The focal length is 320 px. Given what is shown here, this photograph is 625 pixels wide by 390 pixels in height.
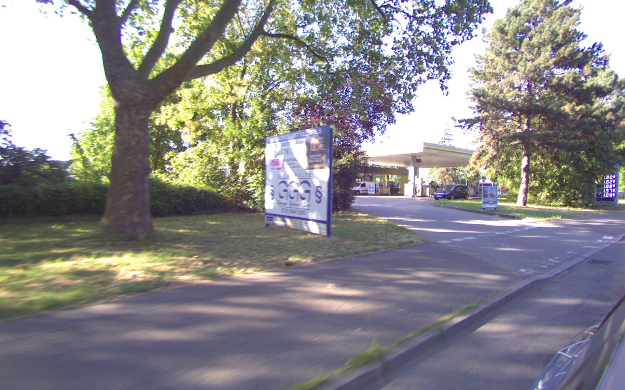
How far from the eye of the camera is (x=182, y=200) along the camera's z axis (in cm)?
1435

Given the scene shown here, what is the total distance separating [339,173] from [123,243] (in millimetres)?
11719

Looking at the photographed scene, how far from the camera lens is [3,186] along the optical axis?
11.4 meters

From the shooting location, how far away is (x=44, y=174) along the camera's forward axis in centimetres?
1348

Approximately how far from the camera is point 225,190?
15874 millimetres

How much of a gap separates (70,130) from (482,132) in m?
26.5

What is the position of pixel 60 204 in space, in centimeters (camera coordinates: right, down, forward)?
(-897, 48, 1170)

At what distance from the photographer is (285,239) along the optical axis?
843 centimetres

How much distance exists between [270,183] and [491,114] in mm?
19328

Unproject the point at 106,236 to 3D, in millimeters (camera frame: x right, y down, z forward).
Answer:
(-4515, 982, 7222)

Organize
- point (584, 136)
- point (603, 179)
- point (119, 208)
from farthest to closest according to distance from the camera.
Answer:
point (603, 179), point (584, 136), point (119, 208)

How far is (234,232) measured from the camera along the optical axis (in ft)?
31.5

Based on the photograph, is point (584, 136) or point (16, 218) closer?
point (16, 218)

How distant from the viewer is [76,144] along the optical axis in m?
14.2

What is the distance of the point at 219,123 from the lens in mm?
20070

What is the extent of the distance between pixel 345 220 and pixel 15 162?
13.7m

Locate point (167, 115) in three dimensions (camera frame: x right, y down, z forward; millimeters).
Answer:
(-7239, -3732, 16570)

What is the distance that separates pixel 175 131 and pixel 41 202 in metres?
11.1

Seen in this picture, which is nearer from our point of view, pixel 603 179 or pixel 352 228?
pixel 352 228

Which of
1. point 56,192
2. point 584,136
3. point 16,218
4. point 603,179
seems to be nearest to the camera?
point 16,218

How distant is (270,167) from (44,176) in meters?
10.2

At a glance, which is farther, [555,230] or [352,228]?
[555,230]

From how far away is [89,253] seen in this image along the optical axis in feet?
20.4
